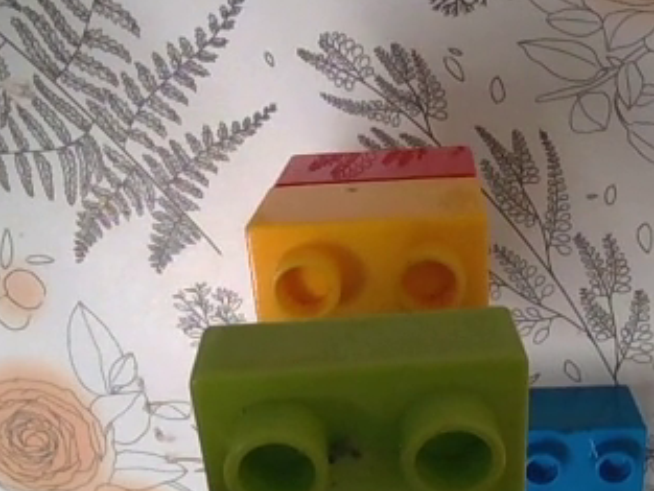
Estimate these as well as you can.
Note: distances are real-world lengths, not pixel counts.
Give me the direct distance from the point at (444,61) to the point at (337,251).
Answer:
about 8.1 cm
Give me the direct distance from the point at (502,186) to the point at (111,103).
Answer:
about 8.9 cm
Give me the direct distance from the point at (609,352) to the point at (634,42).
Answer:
about 7.2 cm
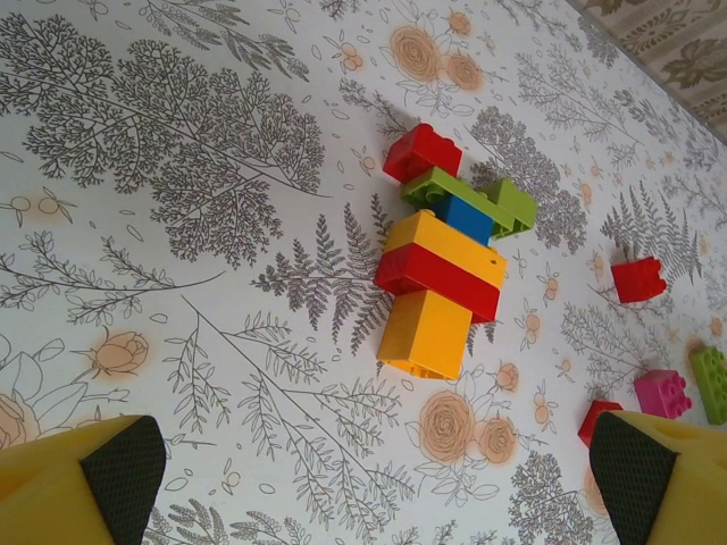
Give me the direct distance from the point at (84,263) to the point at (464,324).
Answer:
about 17.9 cm
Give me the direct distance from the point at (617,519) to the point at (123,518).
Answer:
about 9.4 cm
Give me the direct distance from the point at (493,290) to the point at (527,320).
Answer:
about 7.1 cm
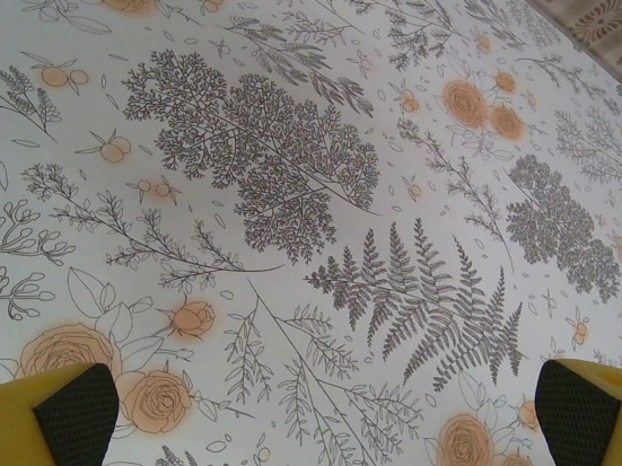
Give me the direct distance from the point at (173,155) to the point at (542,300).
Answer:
about 26.5 cm
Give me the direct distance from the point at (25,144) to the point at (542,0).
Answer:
about 47.2 cm
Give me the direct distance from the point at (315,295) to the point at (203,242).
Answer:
about 6.7 cm
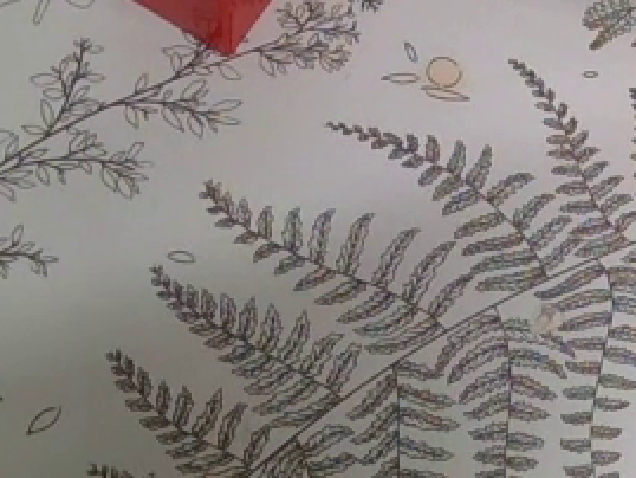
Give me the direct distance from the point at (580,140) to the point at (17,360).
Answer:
about 12.3 cm
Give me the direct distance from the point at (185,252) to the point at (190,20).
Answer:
about 4.8 cm
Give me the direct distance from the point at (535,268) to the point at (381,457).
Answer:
about 5.0 cm
